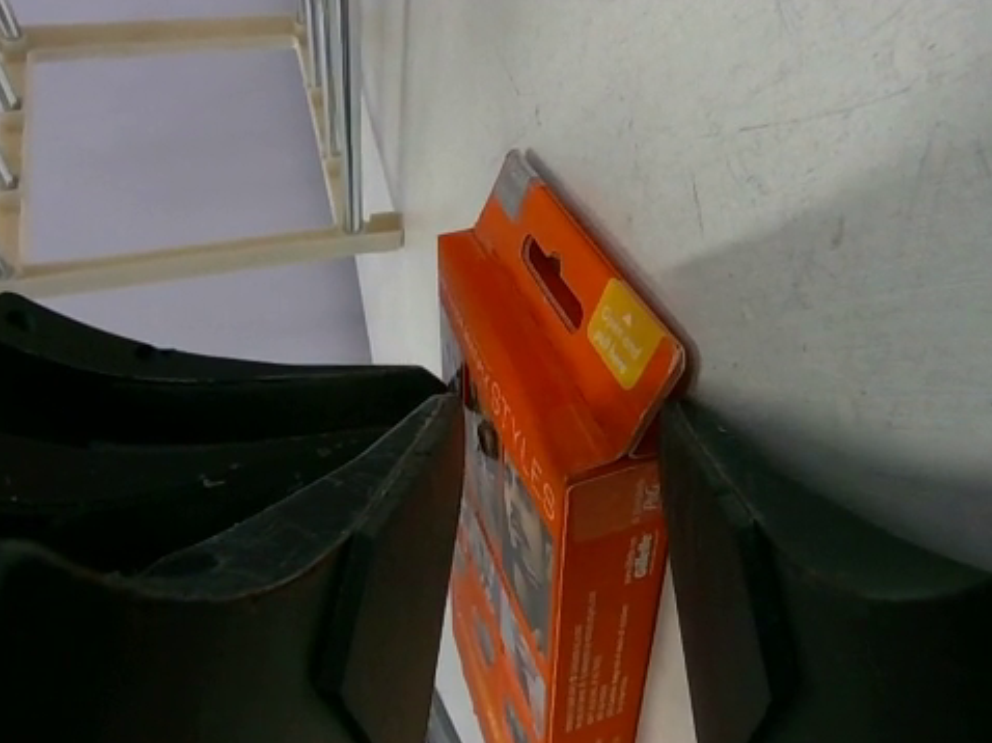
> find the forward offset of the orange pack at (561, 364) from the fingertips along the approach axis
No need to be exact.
2 cm.
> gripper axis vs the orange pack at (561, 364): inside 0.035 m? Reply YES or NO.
YES.
